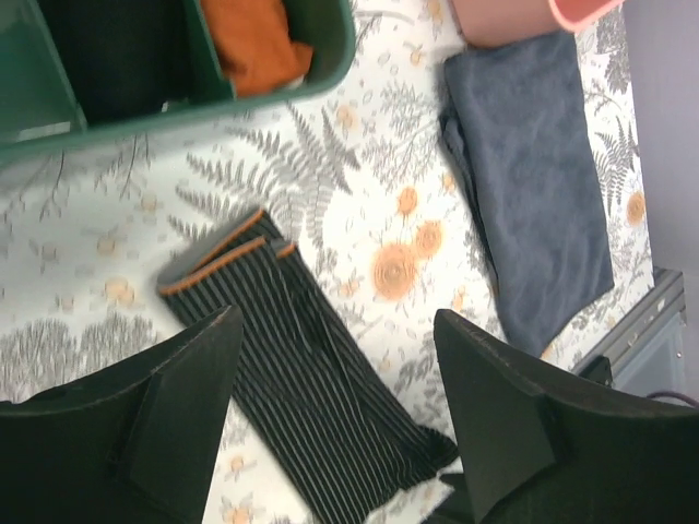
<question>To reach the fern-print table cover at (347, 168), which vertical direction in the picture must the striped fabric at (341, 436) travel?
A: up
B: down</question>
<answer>A</answer>
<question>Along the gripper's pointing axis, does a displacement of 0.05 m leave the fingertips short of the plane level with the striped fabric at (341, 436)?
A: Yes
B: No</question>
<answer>B</answer>
